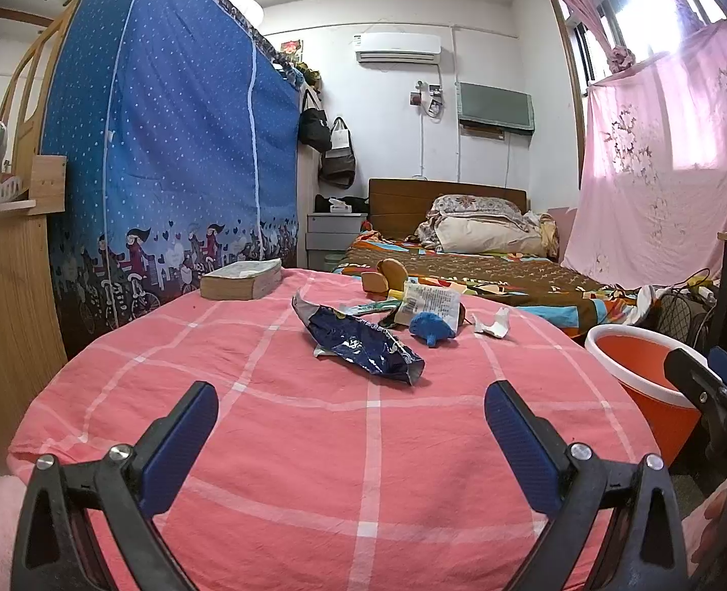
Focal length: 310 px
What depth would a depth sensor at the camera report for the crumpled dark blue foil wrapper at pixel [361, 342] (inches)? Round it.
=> 10 inches.
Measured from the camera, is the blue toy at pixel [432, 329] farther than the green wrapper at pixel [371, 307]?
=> No.
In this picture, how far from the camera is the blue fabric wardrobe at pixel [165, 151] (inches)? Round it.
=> 27 inches.
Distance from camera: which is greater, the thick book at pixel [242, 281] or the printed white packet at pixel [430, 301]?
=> The thick book.
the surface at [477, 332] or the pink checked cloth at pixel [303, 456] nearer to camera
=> The pink checked cloth at pixel [303, 456].
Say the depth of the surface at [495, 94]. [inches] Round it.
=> 88 inches.
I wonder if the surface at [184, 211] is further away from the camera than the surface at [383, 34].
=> No.
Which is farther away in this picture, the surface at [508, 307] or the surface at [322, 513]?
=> The surface at [508, 307].
